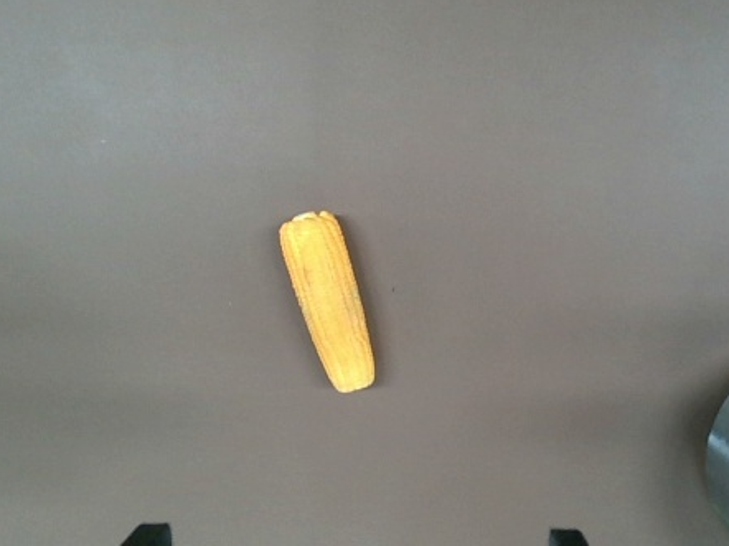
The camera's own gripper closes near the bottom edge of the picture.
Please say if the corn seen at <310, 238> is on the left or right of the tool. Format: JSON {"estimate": "left"}
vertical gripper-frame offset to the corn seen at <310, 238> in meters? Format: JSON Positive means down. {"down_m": -0.077}
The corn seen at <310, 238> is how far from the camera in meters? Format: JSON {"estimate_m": 0.515}
